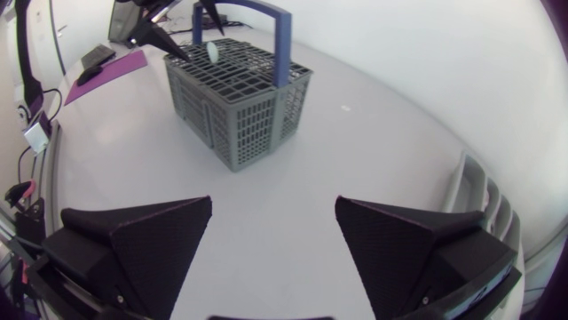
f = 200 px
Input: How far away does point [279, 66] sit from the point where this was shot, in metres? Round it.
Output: 0.21
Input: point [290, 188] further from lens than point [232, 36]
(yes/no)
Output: no
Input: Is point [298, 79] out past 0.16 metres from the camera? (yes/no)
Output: yes
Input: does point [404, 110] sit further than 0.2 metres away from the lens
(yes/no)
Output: yes
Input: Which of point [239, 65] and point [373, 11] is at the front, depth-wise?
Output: point [239, 65]
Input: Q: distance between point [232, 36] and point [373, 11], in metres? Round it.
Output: 0.57
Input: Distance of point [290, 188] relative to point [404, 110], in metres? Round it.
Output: 0.42
